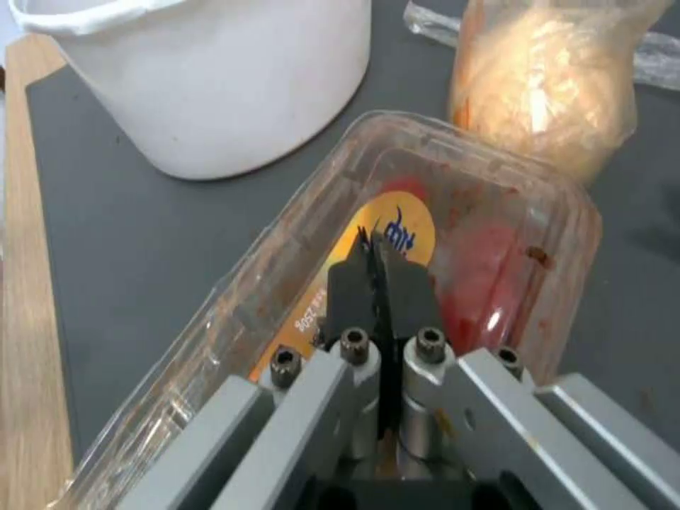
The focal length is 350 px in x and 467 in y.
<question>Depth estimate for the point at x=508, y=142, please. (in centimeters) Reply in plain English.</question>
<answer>From the lens, the point at x=508, y=142 is about 14.8 cm away.</answer>
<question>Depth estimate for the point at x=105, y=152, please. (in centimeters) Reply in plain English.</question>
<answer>From the lens, the point at x=105, y=152 is about 26.1 cm away.</answer>
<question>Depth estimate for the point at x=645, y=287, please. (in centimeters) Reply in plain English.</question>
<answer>From the lens, the point at x=645, y=287 is about 13.2 cm away.</answer>
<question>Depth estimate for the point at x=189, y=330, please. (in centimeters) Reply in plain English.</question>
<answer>From the lens, the point at x=189, y=330 is about 16.5 cm away.</answer>
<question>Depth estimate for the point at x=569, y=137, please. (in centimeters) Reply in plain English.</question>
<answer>From the lens, the point at x=569, y=137 is about 13.8 cm away.</answer>
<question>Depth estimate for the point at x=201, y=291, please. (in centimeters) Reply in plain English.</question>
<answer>From the lens, the point at x=201, y=291 is about 17.5 cm away.</answer>
